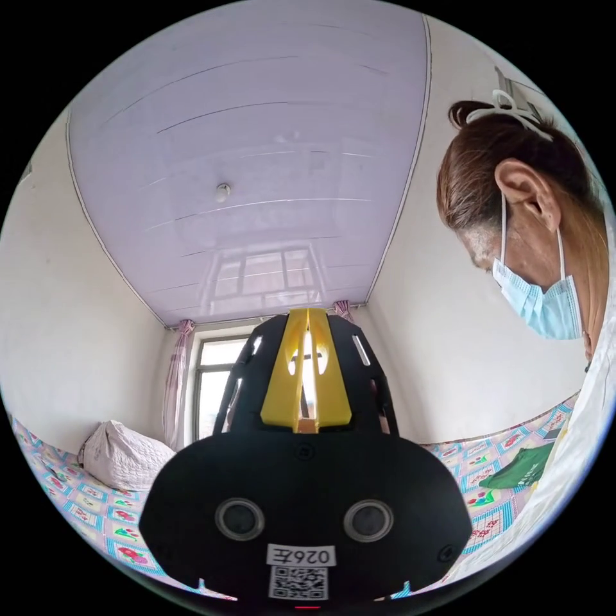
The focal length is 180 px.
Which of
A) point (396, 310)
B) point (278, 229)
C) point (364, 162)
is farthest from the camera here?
point (396, 310)

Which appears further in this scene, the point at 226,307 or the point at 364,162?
the point at 226,307

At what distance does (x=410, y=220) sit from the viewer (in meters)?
2.085

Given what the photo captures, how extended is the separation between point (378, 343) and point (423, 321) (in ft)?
4.086

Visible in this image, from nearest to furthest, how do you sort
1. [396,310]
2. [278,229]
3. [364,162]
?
[364,162], [278,229], [396,310]

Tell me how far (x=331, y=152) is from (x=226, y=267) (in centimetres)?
199.9

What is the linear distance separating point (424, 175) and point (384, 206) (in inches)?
27.57

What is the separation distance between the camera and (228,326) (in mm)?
3360

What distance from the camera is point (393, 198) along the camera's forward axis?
1.943 metres

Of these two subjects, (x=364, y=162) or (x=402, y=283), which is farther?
(x=402, y=283)

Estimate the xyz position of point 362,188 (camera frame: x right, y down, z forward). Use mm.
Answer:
(593, -1485, 1789)

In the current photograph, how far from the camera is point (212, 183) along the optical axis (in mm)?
1401

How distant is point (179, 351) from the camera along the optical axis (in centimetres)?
277.0

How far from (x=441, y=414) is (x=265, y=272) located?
3.367m

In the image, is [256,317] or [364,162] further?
[256,317]

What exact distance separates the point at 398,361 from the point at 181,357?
13.000ft

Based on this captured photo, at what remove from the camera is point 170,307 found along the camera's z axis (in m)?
2.736

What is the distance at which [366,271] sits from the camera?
3.042m

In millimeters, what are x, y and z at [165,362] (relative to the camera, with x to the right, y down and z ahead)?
(-2903, 964, 2762)

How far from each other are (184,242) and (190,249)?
0.427 ft

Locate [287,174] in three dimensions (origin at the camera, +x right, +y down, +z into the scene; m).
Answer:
(-0.262, -1.445, 1.521)

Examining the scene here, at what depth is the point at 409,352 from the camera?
8.604 ft

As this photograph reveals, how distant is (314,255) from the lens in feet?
8.351
